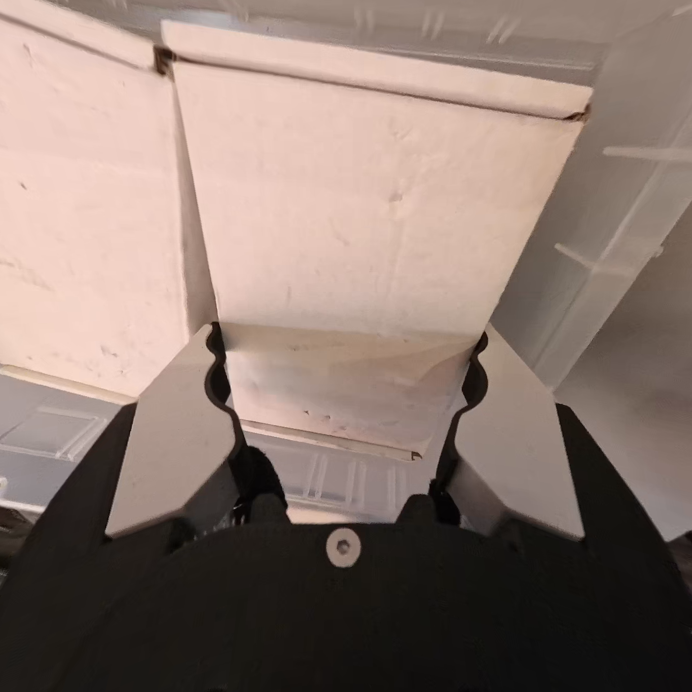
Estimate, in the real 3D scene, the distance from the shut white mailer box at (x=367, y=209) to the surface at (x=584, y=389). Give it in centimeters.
19.0 cm.
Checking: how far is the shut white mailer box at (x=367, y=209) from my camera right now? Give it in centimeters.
8.9 cm.
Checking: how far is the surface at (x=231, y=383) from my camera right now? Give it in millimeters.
138 mm.
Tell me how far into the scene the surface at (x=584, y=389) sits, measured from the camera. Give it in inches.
7.4 in.
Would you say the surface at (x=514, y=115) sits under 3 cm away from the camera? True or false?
False.
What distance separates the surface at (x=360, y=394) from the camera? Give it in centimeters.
13.2 cm.
